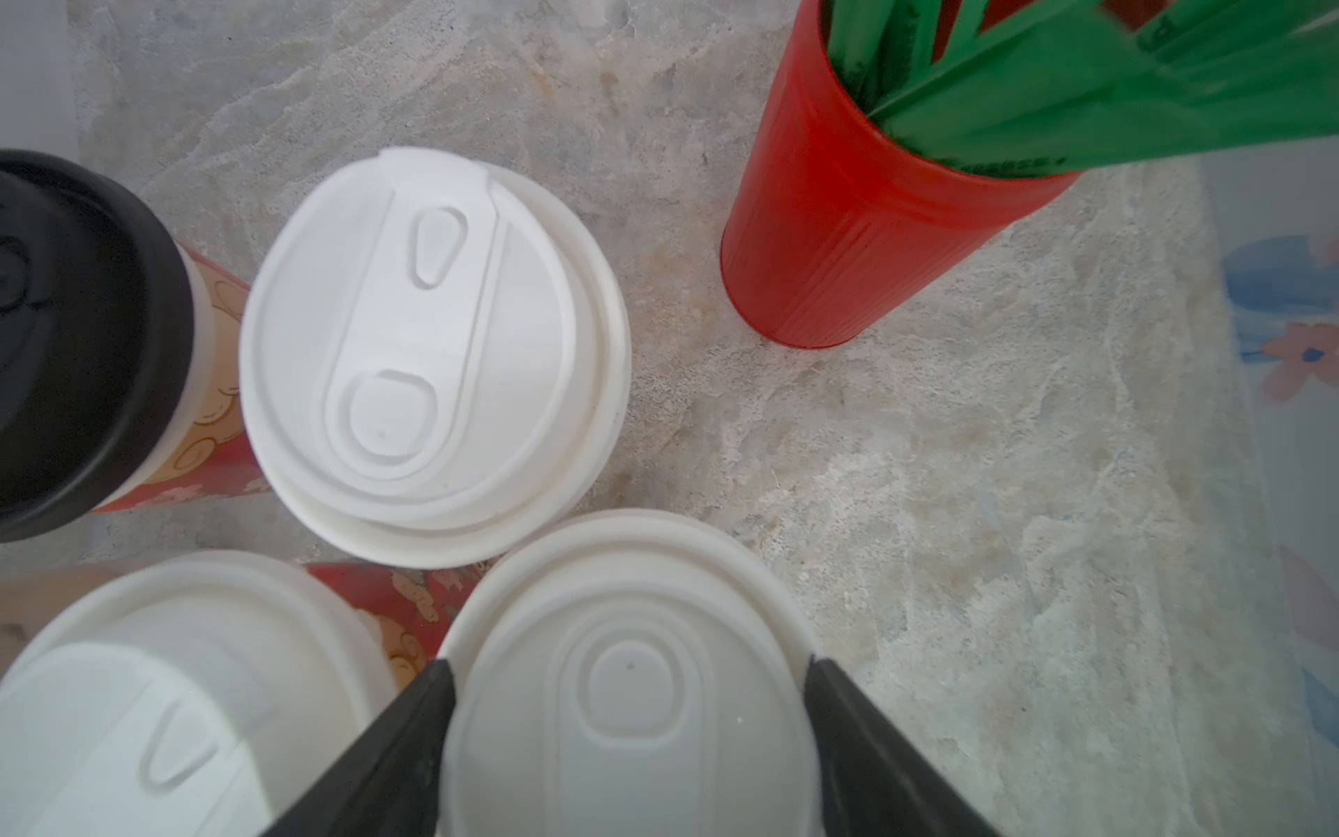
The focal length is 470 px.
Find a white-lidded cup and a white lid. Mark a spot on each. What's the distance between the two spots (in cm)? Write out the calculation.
White-lidded cup: at (439, 350), depth ~ 9.9 cm
White lid: at (630, 646), depth ~ 8.5 cm
Gap across the image ~ 6.6 cm
Depth gap = 9.9 - 8.5 = 1.4 cm
Total distance = sqrt(gap across the image**2 + depth gap**2) = sqrt(6.6**2 + 1.4**2) = 6.7 cm
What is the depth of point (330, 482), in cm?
10.0
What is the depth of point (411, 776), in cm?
7.7
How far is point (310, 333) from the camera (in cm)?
10.4
